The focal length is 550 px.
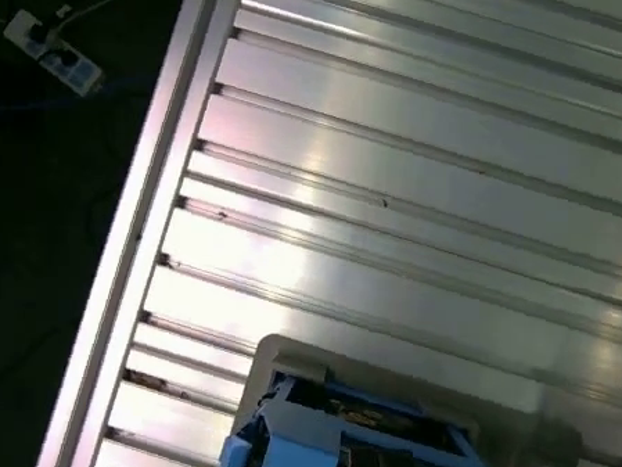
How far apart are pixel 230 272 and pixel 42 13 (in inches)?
46.10

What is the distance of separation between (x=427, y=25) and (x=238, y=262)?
20.2 cm

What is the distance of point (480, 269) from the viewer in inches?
13.89

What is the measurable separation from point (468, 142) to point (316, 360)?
0.572ft

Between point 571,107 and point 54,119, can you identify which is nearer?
point 571,107

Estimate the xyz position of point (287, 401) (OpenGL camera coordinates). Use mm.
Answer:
(-11, -81, -263)

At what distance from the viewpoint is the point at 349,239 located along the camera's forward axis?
36.1 cm

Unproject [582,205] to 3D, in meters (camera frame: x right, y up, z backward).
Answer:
(0.178, 0.018, -0.350)

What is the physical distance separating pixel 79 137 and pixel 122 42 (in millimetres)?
231

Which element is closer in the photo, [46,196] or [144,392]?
[144,392]

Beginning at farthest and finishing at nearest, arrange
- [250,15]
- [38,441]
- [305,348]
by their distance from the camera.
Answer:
[38,441], [250,15], [305,348]

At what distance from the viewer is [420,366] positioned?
349mm

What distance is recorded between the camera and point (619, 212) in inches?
13.86

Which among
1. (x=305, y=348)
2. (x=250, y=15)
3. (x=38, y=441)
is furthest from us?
(x=38, y=441)

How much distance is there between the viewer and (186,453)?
1.174 feet

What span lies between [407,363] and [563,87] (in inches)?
8.23

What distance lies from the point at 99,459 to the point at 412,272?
24.0 centimetres

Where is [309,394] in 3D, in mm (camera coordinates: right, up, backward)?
(-1, -88, -296)

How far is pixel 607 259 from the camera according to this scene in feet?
1.136

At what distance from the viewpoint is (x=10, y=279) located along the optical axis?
4.030ft

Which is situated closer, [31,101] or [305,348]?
[305,348]

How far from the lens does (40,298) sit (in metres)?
1.220

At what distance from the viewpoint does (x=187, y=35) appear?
14.87 inches
